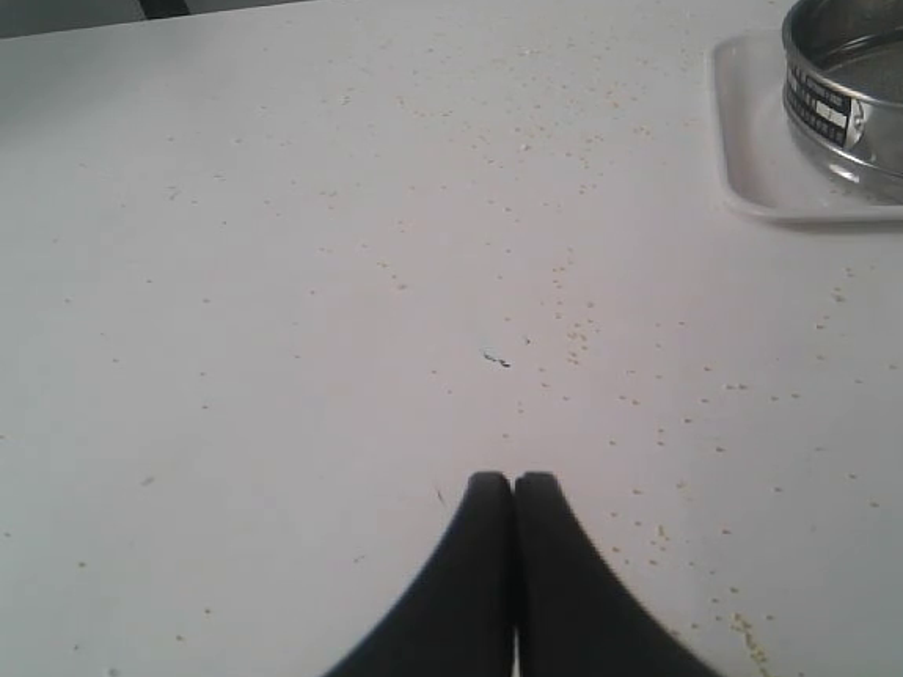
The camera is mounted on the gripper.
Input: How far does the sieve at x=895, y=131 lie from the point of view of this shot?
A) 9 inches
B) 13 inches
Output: B) 13 inches
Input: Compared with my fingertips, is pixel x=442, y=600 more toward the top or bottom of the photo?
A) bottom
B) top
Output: A) bottom
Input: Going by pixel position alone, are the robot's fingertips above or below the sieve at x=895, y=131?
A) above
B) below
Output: B) below
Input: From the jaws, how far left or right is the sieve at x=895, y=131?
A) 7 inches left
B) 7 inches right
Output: B) 7 inches right
